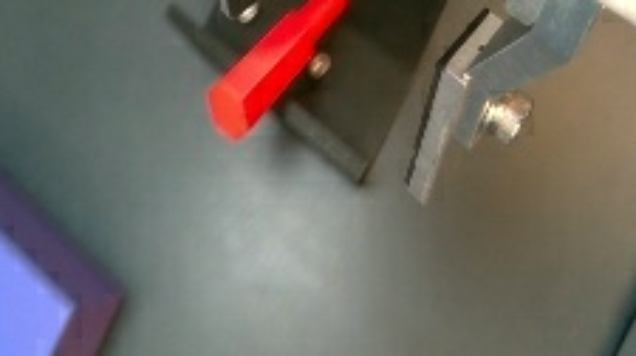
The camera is 259 mm above the tabletop.
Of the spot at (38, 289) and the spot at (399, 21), the spot at (38, 289) is higher.
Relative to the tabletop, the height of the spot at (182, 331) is 0 mm.
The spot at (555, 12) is 167 mm above the tabletop.
